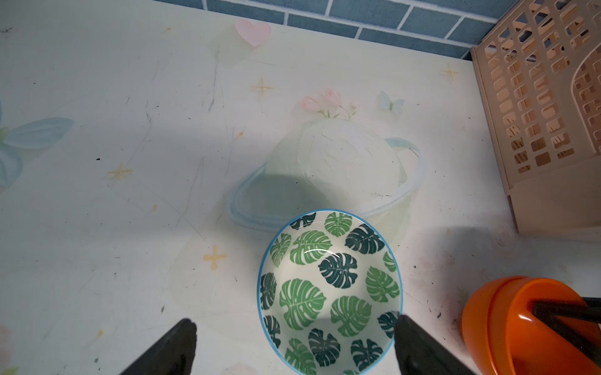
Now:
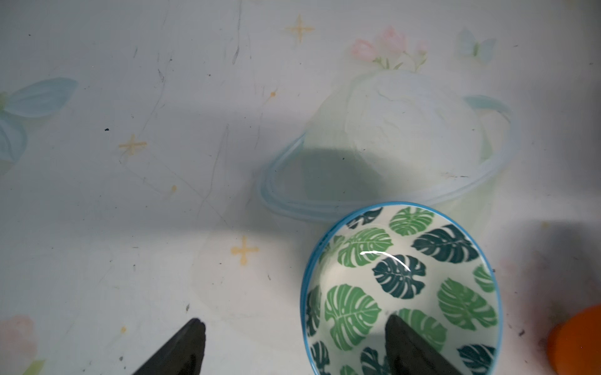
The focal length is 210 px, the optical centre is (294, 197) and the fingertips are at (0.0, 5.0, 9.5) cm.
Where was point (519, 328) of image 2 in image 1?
[437, 311]
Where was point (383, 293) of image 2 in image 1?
[327, 284]
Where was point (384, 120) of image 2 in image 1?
[327, 154]
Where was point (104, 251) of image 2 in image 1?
[87, 262]
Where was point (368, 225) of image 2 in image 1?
[309, 228]
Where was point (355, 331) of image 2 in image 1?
[306, 316]
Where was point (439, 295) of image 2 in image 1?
[366, 281]
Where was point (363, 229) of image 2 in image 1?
[305, 231]
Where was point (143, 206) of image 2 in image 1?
[127, 222]
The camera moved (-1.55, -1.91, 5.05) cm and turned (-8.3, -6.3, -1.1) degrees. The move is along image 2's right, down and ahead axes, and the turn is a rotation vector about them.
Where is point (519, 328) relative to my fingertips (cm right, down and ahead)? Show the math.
Match in image 1: (437, 311)
Lens distortion: small
Without the rotation = (437, 311) rotated by (8.3, 6.3, 1.1) degrees = (460, 285)
Parallax in x = 460 - 519 = -59 px
Pixels from centre = 460 - 294 = 166 px
Depth = (focal length · move right - pixels from centre · move ahead) / parallax = (210 · (-1.55) - 166 · 5.05) / (-59) = (-325.5 - 838.3) / (-59) = -1163.8 / (-59) = 19.7 cm
Right of the camera ≈ 21.1 cm
Down from the camera ≈ 11.5 cm
Offset = (right, down, depth) - fingertips = (21.1, 11.5, 19.7) - (0.0, 5.0, 9.5) = (21.1, 6.5, 10.2) cm
Between the fingers? no
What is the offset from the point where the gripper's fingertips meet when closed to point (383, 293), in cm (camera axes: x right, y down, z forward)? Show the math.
Match in image 1: (327, 284)
Lens distortion: small
Without the rotation = (327, 284) rotated by (8.3, 6.3, 1.1) degrees = (348, 252)
Parallax in y = 252 - 293 = -41 px
Pixels from centre = 252 - 197 = 55 px
Depth = (focal length · move down - pixels from centre · move ahead) / parallax = (210 · (-1.91) - 55 · 5.05) / (-41) = (-401.1 - 277.75) / (-41) = -678.85 / (-41) = 16.6 cm
Right of the camera ≈ 7.0 cm
Down from the camera ≈ 7.1 cm
Offset = (right, down, depth) - fingertips = (7.0, 7.1, 16.6) - (0.0, 5.0, 9.5) = (7.0, 2.1, 7.1) cm
Between the fingers? no
